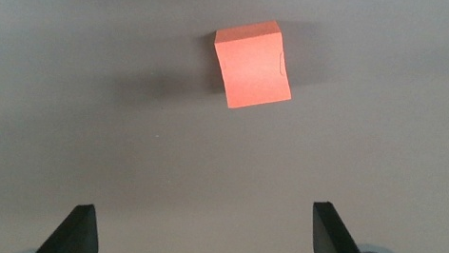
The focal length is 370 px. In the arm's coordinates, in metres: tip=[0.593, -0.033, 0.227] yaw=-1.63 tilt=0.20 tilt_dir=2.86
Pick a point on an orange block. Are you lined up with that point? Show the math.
Orange block: pixel (249, 49)
Spot straight below the gripper: (224, 82)
Error right in the picture ≈ 0.023 m
Error up in the picture ≈ 0.029 m
Picture right, in the arm's axes = (cos(yaw), sin(yaw)) = (cos(-1.63), sin(-1.63)) = (-0.059, -0.998)
Picture up, in the arm's axes = (-sin(yaw), cos(yaw)) = (0.998, -0.059)
Move = error right × picture right + error up × picture up = 0.023 × (-0.059, -0.998) + 0.029 × (0.998, -0.059) = (0.028, -0.025) m
Target = tip + move = (0.593, -0.033) + (0.028, -0.025) = (0.621, -0.058) m
Length of the move = √(0.028² + (-0.025)²) = 0.038 m
Lined up (within 0.02 m)? 0.038 ≥ 0.02, so no
